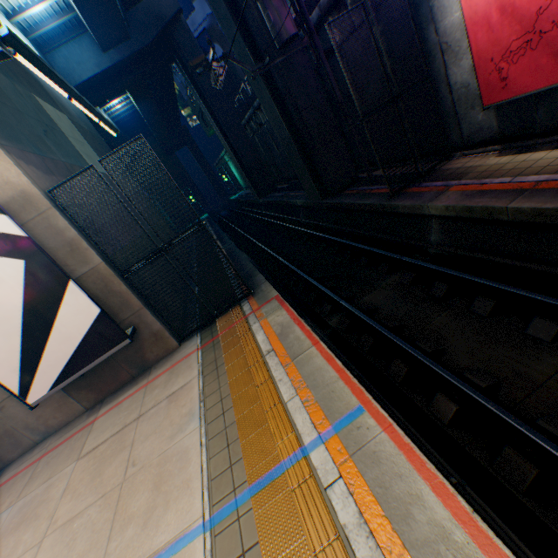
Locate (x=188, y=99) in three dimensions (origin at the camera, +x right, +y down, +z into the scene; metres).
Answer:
(-12.74, -25.29, 39.38)

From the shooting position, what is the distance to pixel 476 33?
19.8ft

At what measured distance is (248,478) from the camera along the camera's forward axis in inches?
140

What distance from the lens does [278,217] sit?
70.6 feet

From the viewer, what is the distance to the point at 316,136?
11695 mm

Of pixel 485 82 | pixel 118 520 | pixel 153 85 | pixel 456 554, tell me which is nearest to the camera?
pixel 456 554

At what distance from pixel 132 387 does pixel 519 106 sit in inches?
472

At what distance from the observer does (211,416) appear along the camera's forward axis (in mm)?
4898

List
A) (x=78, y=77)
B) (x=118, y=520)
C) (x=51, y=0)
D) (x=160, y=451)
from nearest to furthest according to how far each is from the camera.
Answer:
(x=118, y=520) → (x=160, y=451) → (x=51, y=0) → (x=78, y=77)

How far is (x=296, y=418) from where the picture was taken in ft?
12.9

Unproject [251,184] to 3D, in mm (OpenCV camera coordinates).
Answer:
(-2501, -8614, 25406)

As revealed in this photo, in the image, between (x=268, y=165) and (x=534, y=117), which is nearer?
(x=534, y=117)

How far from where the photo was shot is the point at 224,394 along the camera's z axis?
17.1 feet

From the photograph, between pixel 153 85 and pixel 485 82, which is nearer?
pixel 485 82

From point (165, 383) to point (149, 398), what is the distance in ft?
1.47

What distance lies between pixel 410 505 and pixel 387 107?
9.01m

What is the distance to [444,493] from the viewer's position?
2484mm

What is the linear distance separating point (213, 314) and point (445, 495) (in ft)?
21.7

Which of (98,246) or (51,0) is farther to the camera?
(51,0)

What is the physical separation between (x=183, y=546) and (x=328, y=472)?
1929 mm

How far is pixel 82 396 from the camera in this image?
24.8 feet

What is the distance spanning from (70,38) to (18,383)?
2277 centimetres

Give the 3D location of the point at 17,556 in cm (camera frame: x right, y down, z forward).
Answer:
(-425, 451, 453)
